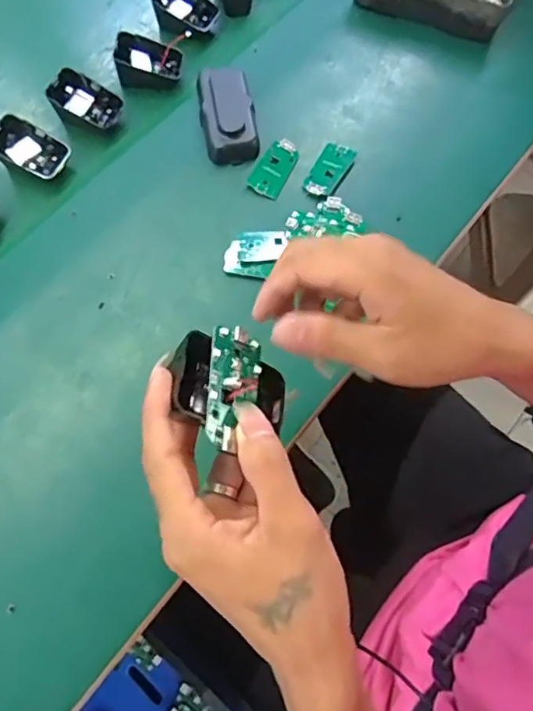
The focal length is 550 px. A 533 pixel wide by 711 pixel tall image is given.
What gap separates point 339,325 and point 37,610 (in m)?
0.30

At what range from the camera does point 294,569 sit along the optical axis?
0.799 ft

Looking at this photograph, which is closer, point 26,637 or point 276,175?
point 26,637

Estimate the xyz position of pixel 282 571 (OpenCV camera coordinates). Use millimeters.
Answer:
(6, 91, 244)

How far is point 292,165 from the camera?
52.7cm

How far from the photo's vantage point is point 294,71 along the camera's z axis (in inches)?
22.12

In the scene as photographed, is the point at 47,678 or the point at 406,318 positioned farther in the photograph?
the point at 47,678

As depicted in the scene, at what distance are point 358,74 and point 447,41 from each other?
0.11 m

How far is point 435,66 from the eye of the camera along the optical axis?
0.58 m

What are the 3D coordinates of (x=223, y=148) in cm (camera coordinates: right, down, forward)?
(-4.1, -19.7, 50.9)

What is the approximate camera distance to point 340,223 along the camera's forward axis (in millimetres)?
498

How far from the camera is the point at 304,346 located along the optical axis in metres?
0.29

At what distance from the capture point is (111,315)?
18.22 inches

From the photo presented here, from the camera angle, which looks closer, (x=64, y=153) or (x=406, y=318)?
(x=406, y=318)

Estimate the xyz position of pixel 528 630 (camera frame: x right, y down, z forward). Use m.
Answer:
(0.159, 0.167, 0.361)

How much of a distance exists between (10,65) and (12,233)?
0.43 meters

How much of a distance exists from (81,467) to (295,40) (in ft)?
1.62

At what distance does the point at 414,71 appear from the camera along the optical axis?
0.58 metres

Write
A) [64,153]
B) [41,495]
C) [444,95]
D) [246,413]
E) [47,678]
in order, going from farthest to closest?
1. [444,95]
2. [64,153]
3. [41,495]
4. [47,678]
5. [246,413]

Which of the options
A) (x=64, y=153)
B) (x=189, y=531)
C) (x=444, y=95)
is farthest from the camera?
(x=444, y=95)

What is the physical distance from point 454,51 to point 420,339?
1.530ft

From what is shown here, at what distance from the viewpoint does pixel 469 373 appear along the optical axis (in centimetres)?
29.0

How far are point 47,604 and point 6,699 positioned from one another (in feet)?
0.19
